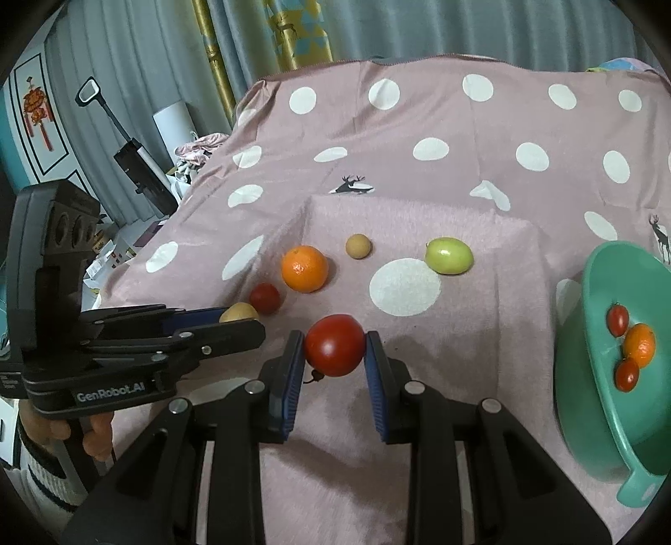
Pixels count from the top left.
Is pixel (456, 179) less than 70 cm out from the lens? Yes
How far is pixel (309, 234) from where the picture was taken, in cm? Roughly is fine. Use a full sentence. The estimated depth of pixel (309, 234) from the camera is 30 cm.
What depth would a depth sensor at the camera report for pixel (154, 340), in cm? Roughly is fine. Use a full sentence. Looking through the camera, pixel (154, 340) is about 10 cm away.
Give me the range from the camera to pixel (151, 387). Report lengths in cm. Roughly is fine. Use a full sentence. The depth of pixel (151, 387) is 8 cm.
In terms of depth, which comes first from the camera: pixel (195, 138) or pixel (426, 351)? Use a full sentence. Weighing pixel (195, 138) against pixel (426, 351) for camera distance, the nearer is pixel (426, 351).
